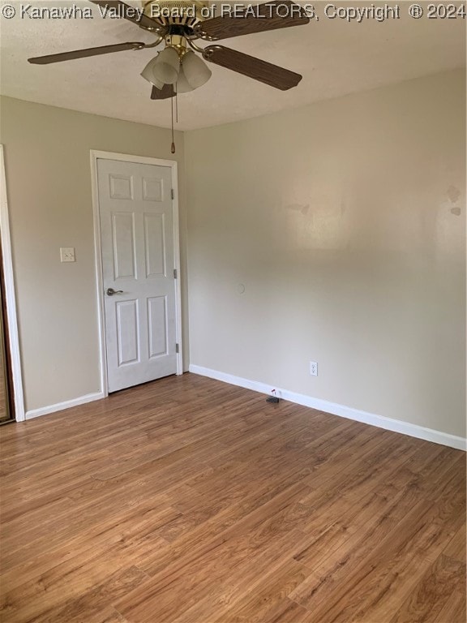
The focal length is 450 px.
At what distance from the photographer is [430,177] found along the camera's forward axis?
2.90m

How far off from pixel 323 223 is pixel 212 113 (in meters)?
1.30

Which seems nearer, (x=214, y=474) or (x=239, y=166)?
(x=214, y=474)

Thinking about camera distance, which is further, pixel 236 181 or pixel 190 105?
pixel 236 181

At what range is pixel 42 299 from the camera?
353cm

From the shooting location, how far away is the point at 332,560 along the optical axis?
199 centimetres

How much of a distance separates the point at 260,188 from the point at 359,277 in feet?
3.93

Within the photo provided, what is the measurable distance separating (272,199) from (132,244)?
1.34 metres

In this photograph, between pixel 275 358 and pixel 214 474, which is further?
pixel 275 358

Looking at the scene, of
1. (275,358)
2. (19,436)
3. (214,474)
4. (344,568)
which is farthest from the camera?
(275,358)

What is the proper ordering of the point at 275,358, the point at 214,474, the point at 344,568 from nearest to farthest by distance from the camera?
the point at 344,568 < the point at 214,474 < the point at 275,358

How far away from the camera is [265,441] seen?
3145 mm

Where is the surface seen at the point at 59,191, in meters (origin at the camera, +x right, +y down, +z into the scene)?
(-1.38, -0.96, 3.55)

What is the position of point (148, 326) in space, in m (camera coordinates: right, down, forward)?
(-0.82, 0.15, 4.34)

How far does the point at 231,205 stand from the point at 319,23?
2.10 metres

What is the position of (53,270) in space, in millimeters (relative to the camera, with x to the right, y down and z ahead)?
(-1436, -327, 3574)

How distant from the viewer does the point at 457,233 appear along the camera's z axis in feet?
9.25

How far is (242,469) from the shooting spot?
9.11 ft

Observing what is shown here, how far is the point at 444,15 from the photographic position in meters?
2.04

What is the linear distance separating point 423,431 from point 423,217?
1471 millimetres

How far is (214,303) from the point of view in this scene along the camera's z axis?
14.5ft

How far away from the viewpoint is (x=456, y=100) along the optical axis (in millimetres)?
2750

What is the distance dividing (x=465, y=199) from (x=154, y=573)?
268cm
